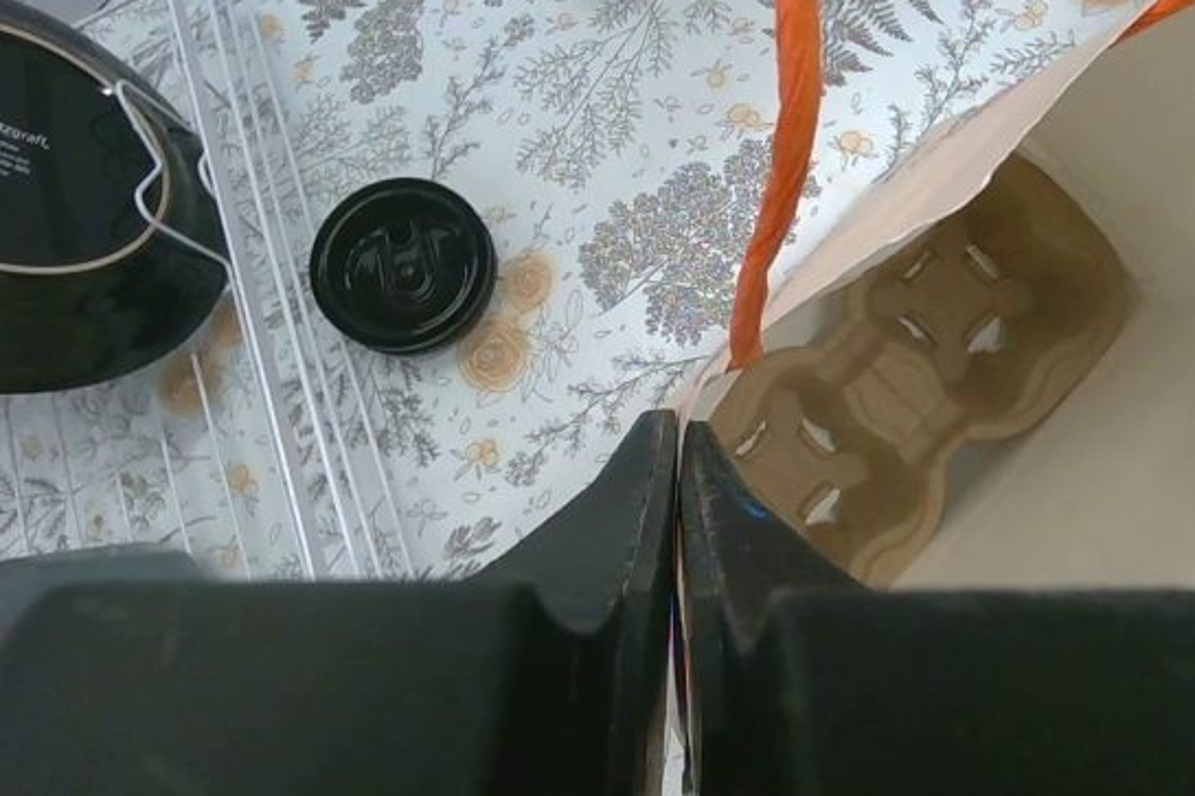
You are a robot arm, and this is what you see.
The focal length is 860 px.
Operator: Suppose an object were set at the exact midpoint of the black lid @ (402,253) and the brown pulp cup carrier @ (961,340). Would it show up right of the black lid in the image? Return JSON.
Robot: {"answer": "yes"}
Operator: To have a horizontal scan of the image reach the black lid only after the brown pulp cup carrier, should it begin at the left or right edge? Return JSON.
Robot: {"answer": "right"}
